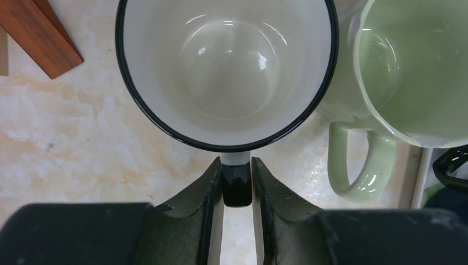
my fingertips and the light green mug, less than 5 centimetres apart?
no
